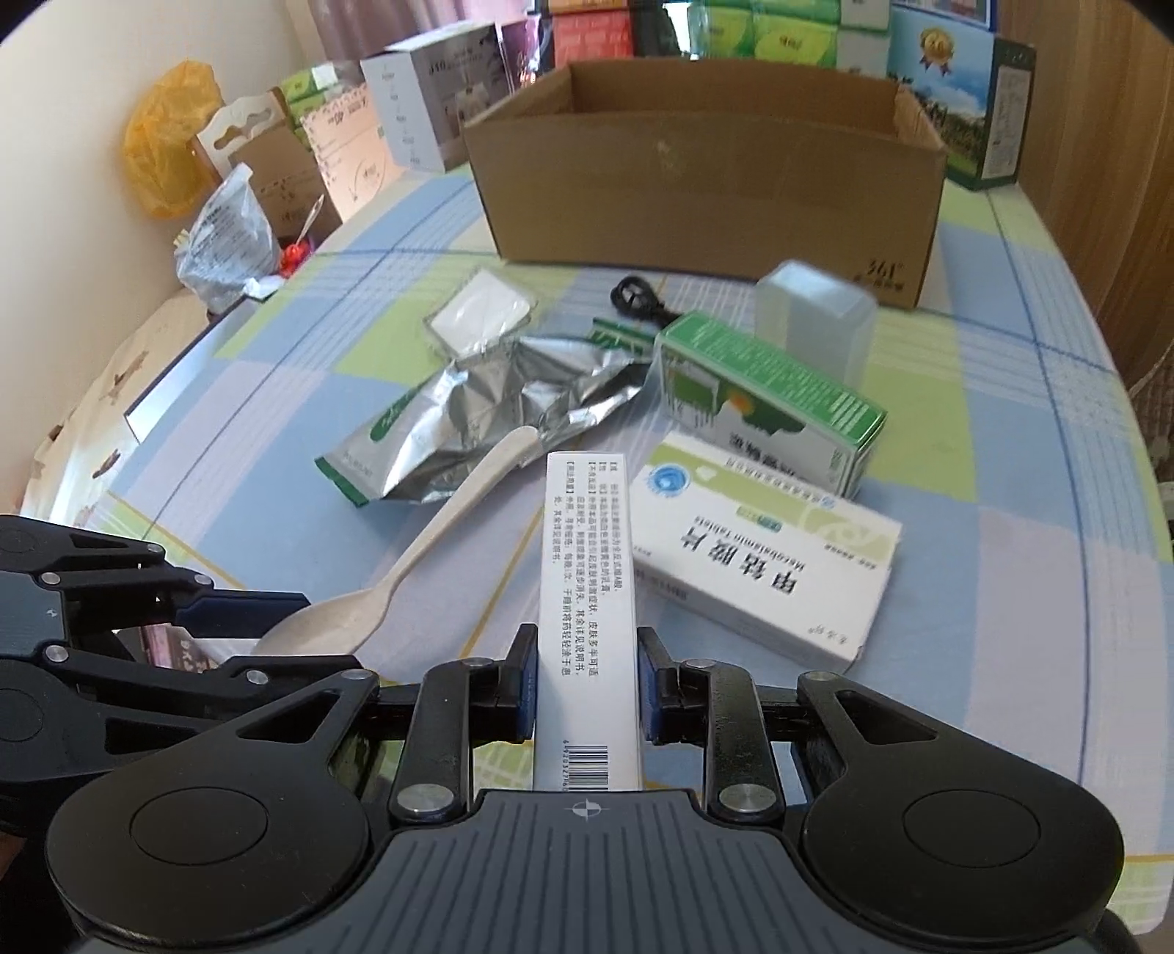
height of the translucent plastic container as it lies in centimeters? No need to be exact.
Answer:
8
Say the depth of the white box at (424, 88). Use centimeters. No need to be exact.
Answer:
49
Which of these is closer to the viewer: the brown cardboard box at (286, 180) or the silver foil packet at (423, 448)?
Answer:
silver foil packet
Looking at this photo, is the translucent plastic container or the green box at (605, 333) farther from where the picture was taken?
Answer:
green box
